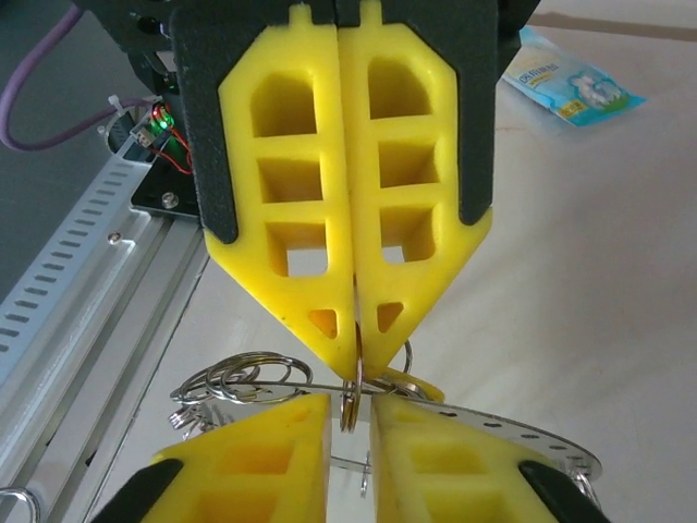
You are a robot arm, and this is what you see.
Roughly how far is the surface at (36, 377) from the surface at (78, 93) in the actual scene? I need it in inches.

12.1 inches

Is the surface at (537, 171) in excess of 20 inches from the lens? Reply YES or NO.

NO

I'm trying to tell which is farther from the camera, the surface at (650, 230) or the surface at (123, 444).

the surface at (650, 230)

Where along the depth axis is the surface at (78, 93), counting from the camera? I need it in inches.

17.2 inches

What is the depth value of the surface at (36, 377)? I need it in inches.

10.8 inches

